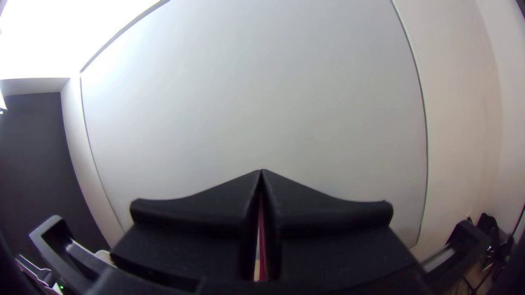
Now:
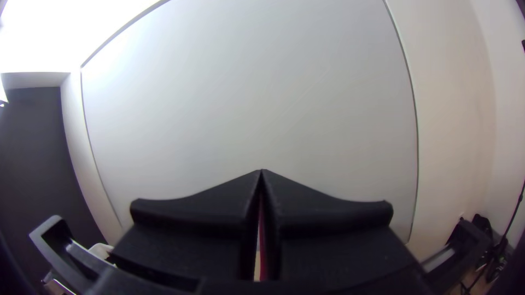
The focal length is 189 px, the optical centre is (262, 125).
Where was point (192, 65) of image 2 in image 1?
[193, 67]
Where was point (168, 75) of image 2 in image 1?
[168, 78]
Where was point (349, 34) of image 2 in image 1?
[356, 32]
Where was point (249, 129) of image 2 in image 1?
[254, 132]
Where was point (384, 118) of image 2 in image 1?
[393, 119]
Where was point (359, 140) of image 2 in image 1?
[367, 142]
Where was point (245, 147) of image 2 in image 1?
[250, 151]
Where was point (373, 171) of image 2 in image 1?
[382, 173]
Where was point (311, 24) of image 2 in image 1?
[317, 22]
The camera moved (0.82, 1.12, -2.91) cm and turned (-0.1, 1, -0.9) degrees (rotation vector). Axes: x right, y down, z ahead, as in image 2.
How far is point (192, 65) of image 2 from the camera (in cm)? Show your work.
Same point in image 1: (193, 67)
Lens distortion: too large to triangulate
Depth by eye ≈ 71.0 cm
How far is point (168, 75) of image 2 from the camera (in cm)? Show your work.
Same point in image 1: (168, 78)
Lens distortion: too large to triangulate
Depth by eye ≈ 73.0 cm
